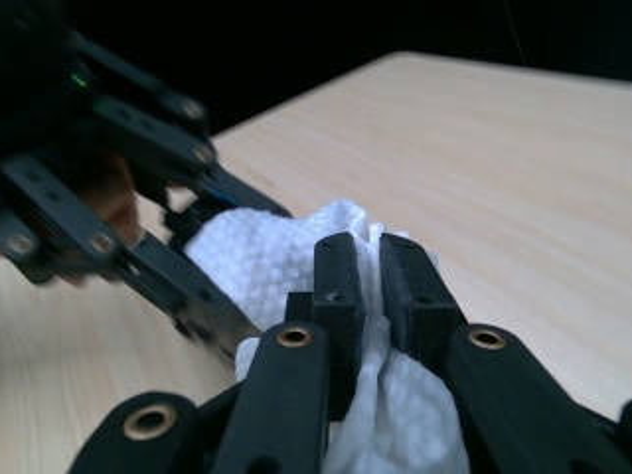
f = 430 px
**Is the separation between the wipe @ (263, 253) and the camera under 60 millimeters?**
No.

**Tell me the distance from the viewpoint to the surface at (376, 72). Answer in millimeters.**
581

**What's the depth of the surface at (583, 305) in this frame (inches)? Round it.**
9

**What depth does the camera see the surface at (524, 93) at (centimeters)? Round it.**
43

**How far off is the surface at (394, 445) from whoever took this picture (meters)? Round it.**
0.06

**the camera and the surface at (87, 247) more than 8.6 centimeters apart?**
Yes.

